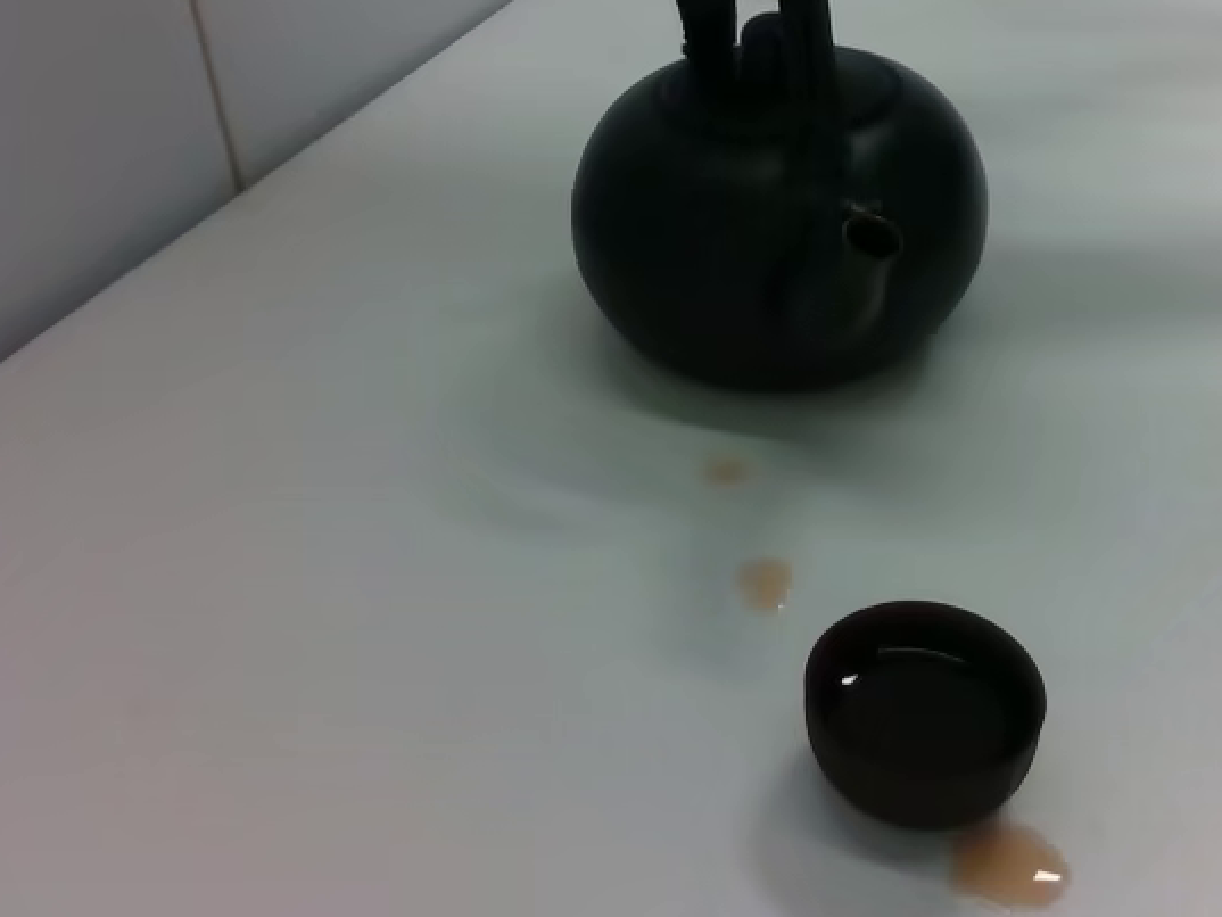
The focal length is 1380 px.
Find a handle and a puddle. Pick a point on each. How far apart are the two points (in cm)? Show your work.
Handle: pixel (815, 53), depth ≈ 39.1 cm
Puddle: pixel (1009, 868), depth ≈ 29.9 cm
Gap in the image plane ≈ 19.9 cm
Depth gap = 39.1 - 29.9 = 9.2 cm
Distance = √(gap in the image plane² + depth gap²) = √(19.9² + 9.2²) = 21.9 cm
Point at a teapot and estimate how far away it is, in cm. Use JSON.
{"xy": [772, 246], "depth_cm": 40.4}
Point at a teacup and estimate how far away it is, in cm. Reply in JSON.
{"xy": [927, 708], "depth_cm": 32.0}
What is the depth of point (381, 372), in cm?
47.5
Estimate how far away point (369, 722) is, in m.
0.344
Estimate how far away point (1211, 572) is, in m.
0.370
